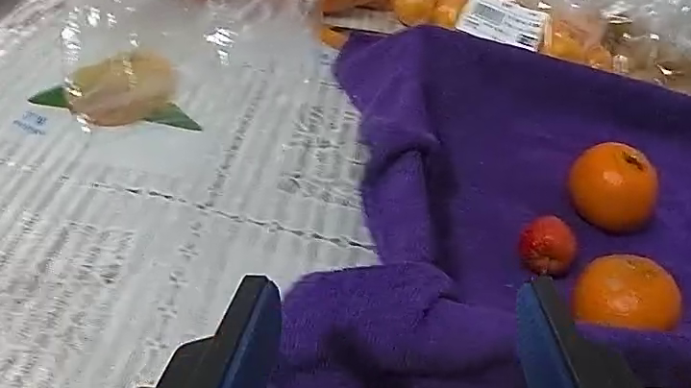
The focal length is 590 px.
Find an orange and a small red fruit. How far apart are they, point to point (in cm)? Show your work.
Orange: pixel (612, 182), depth: about 25.2 cm
Small red fruit: pixel (549, 247), depth: about 22.5 cm
Difference in the image plane: about 4.3 cm
Depth difference = 25.2 - 22.5 = 2.7 cm
Straight-line distance = sqrt(difference in the image plane^2 + depth difference^2) = sqrt(4.3^2 + 2.7^2) = 5.1 cm
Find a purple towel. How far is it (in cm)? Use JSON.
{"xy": [474, 130], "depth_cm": 31.1}
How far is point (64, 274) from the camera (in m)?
0.18
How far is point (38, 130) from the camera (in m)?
0.23
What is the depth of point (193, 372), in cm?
8.3
